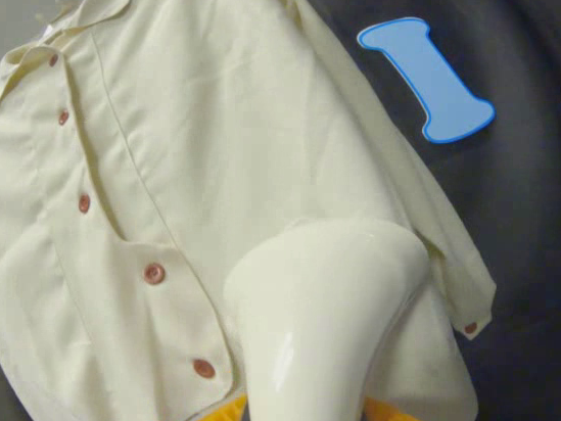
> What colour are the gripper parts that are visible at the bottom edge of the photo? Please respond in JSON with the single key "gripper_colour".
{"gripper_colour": "orange"}
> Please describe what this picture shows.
The picture shows a cream button-up shirt with reddish-brown buttons lying against a dark background, with a glossy, flared cream object in front of it.
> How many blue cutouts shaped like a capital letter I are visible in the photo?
There is one such blue cutout.
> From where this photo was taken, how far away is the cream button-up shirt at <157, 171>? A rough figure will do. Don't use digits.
Twenty-one centimetres
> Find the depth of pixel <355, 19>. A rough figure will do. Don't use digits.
Fifty-four centimetres
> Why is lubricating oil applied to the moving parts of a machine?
Lubricating oil reduces friction and wear between the moving parts.
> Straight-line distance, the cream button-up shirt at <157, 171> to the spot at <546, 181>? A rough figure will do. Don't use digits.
Fifty-eight centimetres
